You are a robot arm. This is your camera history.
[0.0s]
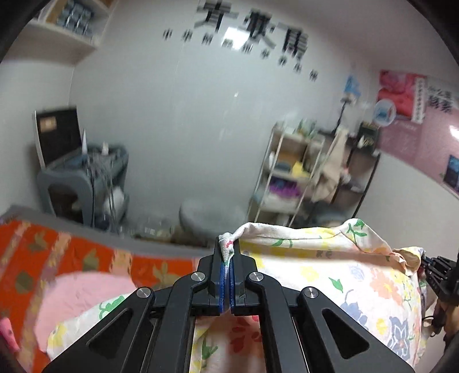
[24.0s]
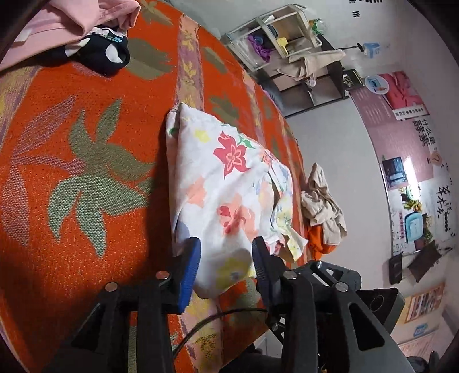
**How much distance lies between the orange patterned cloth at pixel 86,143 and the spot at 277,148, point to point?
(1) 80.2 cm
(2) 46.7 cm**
(2) 46.7 cm

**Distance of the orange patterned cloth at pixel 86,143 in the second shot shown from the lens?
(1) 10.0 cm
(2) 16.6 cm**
(1) 10.0 cm

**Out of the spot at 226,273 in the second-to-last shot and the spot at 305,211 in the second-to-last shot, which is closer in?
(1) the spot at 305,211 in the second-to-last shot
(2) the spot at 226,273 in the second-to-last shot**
(2) the spot at 226,273 in the second-to-last shot

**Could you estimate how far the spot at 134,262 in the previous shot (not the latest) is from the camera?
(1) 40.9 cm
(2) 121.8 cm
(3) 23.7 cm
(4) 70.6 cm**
(1) 40.9 cm

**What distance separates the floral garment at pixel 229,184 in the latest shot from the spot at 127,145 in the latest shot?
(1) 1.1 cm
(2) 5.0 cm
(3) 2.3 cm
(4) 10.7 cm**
(4) 10.7 cm

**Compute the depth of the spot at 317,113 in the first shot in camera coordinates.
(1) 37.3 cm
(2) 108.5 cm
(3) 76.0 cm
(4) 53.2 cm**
(2) 108.5 cm

